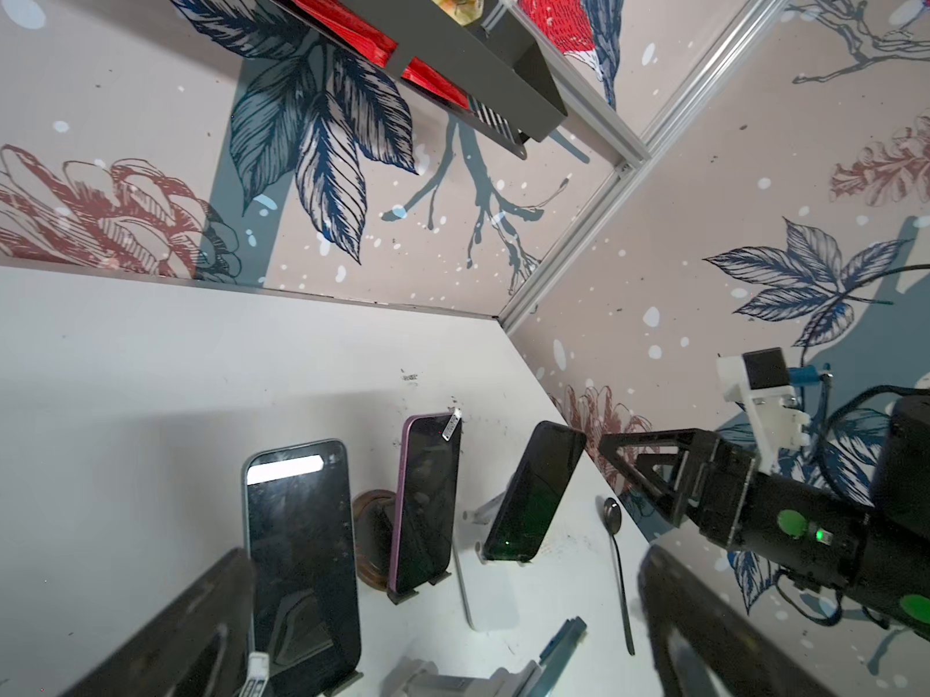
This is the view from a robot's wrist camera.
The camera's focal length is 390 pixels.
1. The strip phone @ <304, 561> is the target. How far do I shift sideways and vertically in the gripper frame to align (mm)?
left by 88 mm and down by 145 mm
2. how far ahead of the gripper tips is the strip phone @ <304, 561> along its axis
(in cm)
10.6 cm
